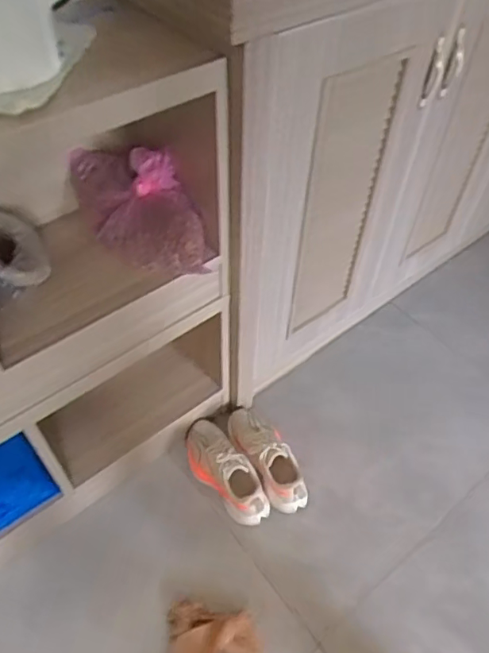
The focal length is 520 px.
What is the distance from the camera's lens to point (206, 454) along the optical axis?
1.170 meters

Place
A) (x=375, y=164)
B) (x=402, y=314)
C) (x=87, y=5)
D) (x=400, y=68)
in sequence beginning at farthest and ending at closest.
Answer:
1. (x=402, y=314)
2. (x=375, y=164)
3. (x=400, y=68)
4. (x=87, y=5)

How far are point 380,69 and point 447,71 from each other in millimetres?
209

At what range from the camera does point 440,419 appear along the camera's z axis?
4.374 ft

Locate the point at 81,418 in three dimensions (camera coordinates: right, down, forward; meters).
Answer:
(-0.353, 0.198, 1.121)

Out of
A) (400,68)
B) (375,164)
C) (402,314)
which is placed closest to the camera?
(400,68)

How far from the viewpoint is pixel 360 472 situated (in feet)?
4.043

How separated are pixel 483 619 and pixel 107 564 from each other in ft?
2.515

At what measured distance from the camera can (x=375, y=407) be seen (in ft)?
4.378

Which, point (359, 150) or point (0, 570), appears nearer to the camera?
point (359, 150)

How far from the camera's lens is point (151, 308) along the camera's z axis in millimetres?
867

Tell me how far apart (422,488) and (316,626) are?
39.8cm

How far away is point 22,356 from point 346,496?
2.596ft

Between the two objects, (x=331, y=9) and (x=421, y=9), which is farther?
(x=421, y=9)

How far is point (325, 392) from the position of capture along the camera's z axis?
1337mm

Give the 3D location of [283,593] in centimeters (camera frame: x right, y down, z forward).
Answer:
(8.1, 54.8, 106.3)

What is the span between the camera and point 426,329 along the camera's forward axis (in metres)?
1.530

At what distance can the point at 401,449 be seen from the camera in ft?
4.178

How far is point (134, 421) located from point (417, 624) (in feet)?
2.383

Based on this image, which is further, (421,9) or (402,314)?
(402,314)

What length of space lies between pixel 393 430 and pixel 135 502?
2.115ft

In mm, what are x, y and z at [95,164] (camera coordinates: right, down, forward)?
(-258, -280, 897)

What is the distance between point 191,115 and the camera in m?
0.711
